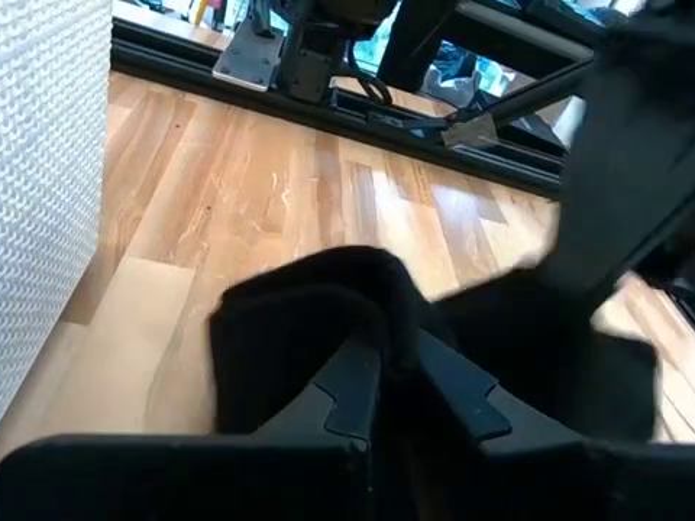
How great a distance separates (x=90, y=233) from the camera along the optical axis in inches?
10.10

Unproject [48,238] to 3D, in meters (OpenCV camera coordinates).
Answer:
(-0.129, -0.010, 0.197)

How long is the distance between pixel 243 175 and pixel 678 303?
0.430 metres

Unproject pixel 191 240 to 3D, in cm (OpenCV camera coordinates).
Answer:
(-10.3, -1.3, 30.6)

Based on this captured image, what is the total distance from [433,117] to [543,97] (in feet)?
0.418

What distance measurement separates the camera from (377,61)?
880 mm

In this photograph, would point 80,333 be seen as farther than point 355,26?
No

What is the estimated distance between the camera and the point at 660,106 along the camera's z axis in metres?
0.148

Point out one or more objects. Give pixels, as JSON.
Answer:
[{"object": "black garment", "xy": [349, 295]}]

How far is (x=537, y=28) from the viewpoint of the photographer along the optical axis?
0.795 meters

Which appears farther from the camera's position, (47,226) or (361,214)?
(361,214)

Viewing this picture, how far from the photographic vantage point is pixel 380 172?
18.54 inches

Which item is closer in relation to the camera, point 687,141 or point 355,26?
point 687,141

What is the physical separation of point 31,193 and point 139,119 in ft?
0.861

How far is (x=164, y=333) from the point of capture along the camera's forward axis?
245 millimetres

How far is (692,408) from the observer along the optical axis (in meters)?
0.340

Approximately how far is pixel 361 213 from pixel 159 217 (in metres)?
0.164

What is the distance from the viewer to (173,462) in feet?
0.113
